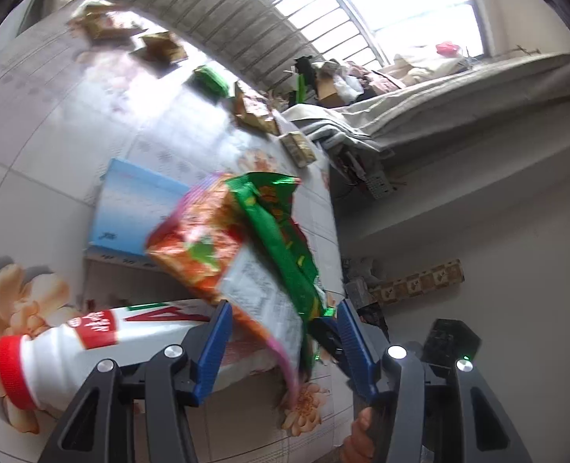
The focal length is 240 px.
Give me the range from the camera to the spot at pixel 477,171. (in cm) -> 102.2 cm
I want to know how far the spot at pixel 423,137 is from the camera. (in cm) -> 94.7 cm
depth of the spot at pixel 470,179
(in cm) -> 104.3 cm
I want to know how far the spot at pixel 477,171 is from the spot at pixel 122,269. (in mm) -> 1550 mm
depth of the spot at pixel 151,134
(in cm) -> 21.4 cm
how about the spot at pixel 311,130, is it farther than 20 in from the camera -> yes
